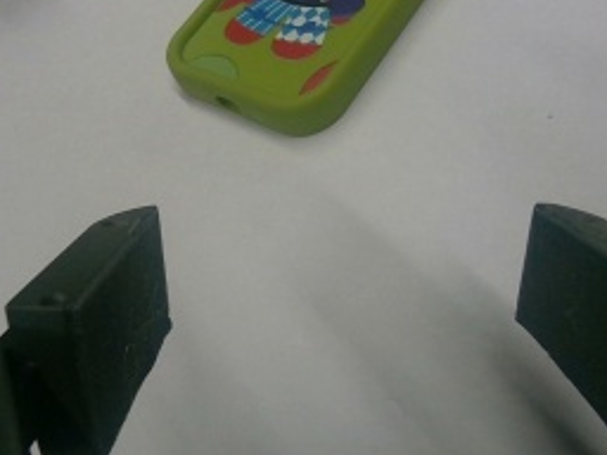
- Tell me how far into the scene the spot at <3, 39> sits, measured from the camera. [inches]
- roughly 10.4 inches
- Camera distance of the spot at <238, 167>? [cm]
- roughly 17.1 centimeters
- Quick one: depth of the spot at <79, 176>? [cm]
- roughly 19.6 centimeters
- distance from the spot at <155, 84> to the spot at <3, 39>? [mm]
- roughly 118 millimeters
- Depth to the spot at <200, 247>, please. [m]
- roughly 0.161 meters
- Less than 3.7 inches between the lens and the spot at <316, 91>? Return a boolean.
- false
